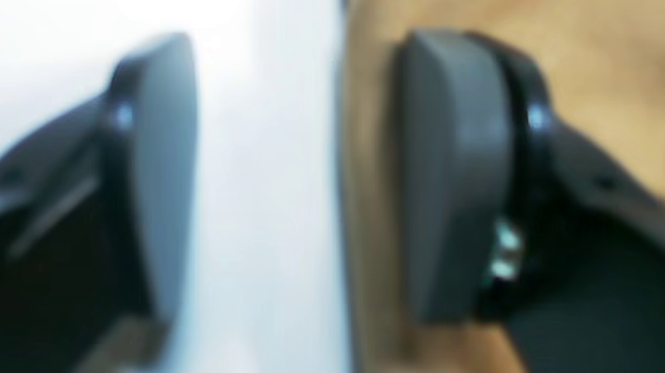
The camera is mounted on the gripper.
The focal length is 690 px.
How much distance separates the camera from the spot at 229,324?
A. 274 millimeters B. 126 millimeters C. 598 millimeters
B
How far from the camera would you say the spot at 160,353 is?
A. 28 millimeters B. 58 millimeters C. 259 millimeters D. 123 millimeters
D
How far into the scene is the spot at 226,51, counting from the camera?
A. 121 millimeters B. 56 millimeters
A
Distance of the spot at 226,51 relative to the spot at 229,324?
A. 17 millimeters B. 29 millimeters C. 49 millimeters
C
